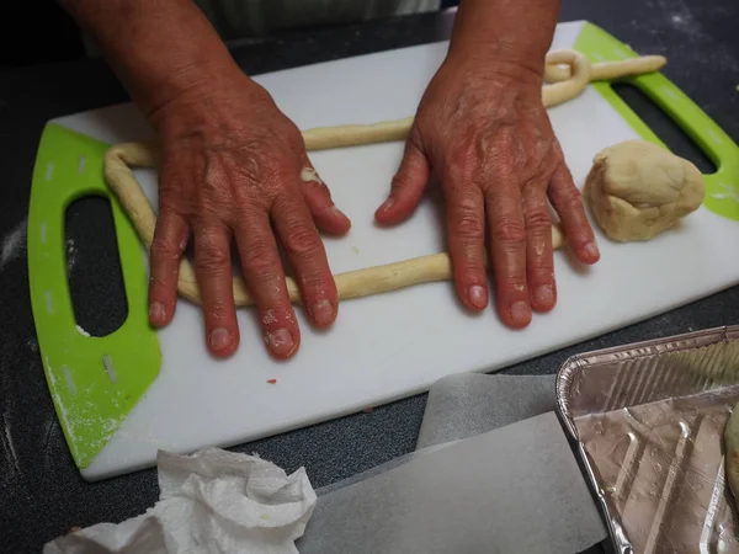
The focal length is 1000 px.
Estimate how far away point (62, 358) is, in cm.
60.8
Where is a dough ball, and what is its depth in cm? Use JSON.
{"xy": [641, 190], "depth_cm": 64.6}
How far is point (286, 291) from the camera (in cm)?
61.2
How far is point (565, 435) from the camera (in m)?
0.563
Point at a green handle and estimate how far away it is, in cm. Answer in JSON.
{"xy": [60, 342], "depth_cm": 61.4}
